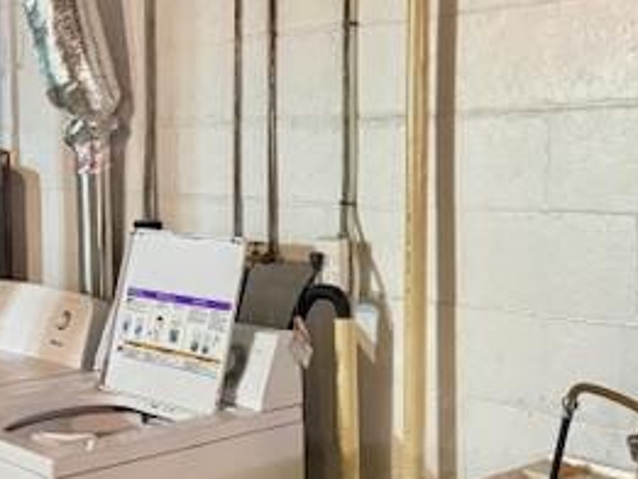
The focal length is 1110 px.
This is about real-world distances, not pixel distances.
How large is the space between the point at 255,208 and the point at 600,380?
103 centimetres

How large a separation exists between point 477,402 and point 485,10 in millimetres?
813

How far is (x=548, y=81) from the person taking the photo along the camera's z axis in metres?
2.18

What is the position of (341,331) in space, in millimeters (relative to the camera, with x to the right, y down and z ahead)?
(48, 203, 2470)

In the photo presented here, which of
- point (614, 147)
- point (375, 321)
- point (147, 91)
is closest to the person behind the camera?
point (614, 147)

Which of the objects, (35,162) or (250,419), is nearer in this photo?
(250,419)

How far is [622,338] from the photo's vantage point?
2.11 metres

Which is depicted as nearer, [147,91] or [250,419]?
[250,419]

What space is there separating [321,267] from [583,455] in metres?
0.76

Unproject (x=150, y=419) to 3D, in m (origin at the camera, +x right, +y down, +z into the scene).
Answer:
(-0.37, 0.40, 2.45)

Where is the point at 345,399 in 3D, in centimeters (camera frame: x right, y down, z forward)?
(6, 36, 248)

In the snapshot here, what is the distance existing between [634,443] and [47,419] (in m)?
1.26

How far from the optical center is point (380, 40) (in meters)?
2.47

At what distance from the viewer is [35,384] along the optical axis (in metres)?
2.73

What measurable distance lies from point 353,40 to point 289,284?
586mm

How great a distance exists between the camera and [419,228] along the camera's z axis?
7.62ft

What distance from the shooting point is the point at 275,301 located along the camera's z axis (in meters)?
2.64

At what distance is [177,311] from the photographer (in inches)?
99.2

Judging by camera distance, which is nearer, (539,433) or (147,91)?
(539,433)

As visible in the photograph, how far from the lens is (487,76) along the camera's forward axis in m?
2.28

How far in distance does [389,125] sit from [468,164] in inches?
9.0

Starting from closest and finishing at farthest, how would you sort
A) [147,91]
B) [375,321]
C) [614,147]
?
1. [614,147]
2. [375,321]
3. [147,91]

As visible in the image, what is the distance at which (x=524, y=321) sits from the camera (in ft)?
7.41
